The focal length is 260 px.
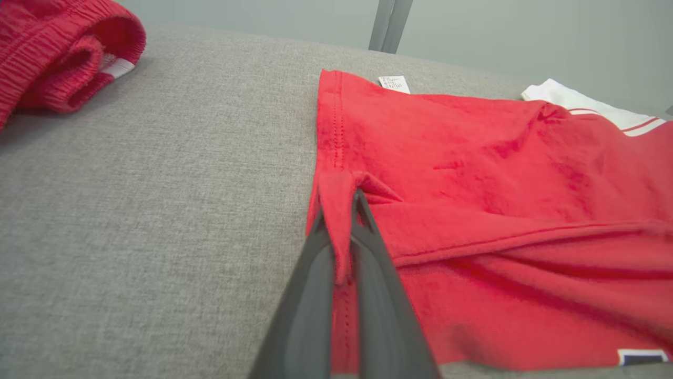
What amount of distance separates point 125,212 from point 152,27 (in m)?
0.26

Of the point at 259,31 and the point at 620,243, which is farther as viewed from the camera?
the point at 259,31

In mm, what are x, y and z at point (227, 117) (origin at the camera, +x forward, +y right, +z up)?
(181, -77, 46)

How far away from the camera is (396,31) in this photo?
0.60m

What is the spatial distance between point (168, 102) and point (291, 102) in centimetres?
8.8

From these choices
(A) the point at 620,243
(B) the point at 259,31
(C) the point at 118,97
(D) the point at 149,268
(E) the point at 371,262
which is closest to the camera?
(E) the point at 371,262

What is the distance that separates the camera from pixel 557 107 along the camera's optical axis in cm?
22.9

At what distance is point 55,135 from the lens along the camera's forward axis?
0.15m

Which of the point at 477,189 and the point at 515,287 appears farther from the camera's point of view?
the point at 477,189

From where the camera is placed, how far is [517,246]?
0.424 feet

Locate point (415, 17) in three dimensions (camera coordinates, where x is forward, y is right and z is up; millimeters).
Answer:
(575, 181, 373)

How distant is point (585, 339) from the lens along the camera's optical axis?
118 millimetres

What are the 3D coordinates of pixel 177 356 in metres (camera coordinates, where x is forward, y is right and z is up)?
(0.095, -0.061, -0.067)

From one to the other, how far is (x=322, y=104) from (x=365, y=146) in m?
0.05

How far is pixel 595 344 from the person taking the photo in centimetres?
11.8

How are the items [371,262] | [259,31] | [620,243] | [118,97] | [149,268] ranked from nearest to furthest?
[371,262] → [149,268] → [620,243] → [118,97] → [259,31]

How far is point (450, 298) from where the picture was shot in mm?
121

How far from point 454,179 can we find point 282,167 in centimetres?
11.3

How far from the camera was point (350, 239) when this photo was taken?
0.262ft

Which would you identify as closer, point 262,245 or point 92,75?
point 262,245

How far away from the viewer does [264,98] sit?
0.665 ft

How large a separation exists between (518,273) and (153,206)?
189 mm

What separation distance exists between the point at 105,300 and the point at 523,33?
0.85m
